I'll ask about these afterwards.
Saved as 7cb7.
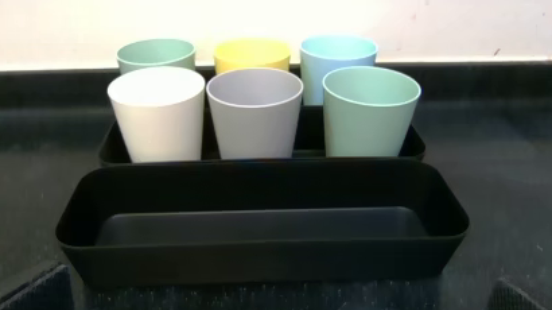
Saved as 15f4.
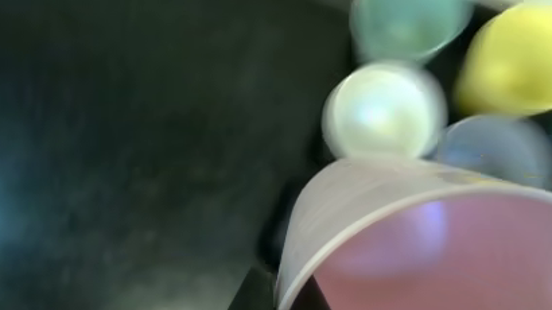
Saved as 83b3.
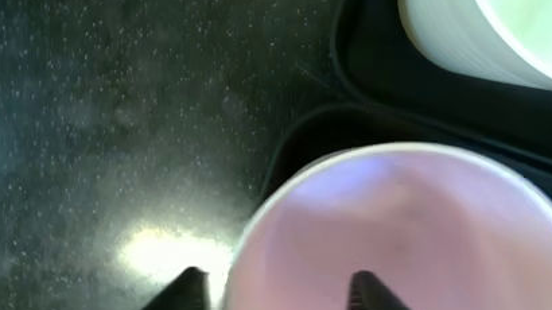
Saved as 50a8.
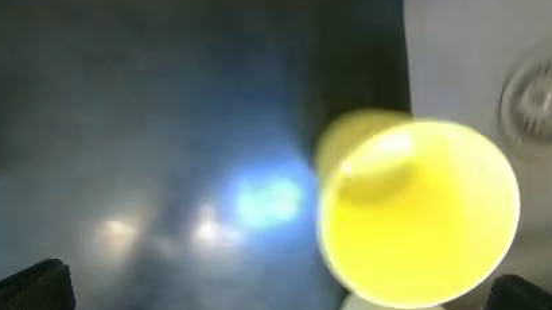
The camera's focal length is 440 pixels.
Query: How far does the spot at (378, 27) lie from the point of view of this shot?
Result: 9.5 inches
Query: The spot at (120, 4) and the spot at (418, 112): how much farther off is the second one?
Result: 1.4 inches
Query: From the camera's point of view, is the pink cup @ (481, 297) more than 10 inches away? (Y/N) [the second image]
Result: N
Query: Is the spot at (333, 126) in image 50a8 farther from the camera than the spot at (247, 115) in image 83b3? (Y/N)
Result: Y
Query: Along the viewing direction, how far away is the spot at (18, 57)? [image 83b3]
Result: 6.8 inches
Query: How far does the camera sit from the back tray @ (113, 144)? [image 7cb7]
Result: 14.5 inches
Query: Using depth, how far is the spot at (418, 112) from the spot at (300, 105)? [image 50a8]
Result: 2.7 inches
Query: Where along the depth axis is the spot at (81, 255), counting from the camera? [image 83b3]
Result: 7.0 inches
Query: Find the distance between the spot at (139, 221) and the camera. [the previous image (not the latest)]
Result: 7.0 inches
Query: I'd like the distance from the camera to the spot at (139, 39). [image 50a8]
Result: 8.8 inches
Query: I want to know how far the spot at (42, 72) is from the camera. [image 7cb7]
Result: 18.9 inches
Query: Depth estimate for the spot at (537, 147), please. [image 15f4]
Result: 11.7 inches
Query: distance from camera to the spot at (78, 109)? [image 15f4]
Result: 15.7 inches
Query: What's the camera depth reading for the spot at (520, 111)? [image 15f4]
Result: 12.0 inches
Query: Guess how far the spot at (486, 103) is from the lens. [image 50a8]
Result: 10.2 inches
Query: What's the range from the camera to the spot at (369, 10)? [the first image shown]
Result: 18.1 inches
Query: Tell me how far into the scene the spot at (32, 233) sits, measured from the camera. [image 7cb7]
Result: 12.7 inches
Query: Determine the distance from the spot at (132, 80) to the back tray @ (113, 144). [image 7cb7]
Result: 2.3 inches
